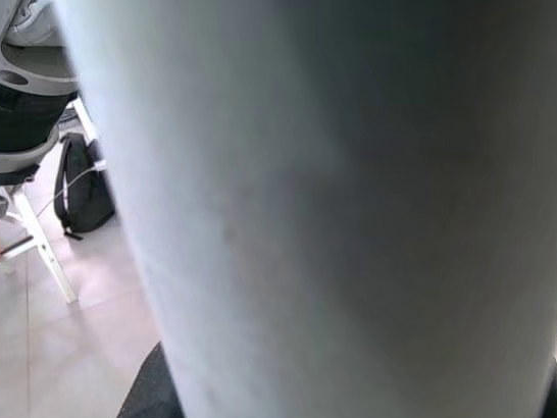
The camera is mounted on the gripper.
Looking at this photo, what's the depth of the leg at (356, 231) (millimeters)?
46 mm from the camera.
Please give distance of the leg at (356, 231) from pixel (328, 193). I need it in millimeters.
Approximately 5 mm.
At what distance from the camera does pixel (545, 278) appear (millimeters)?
50 mm.
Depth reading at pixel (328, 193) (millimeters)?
The depth is 45 mm.
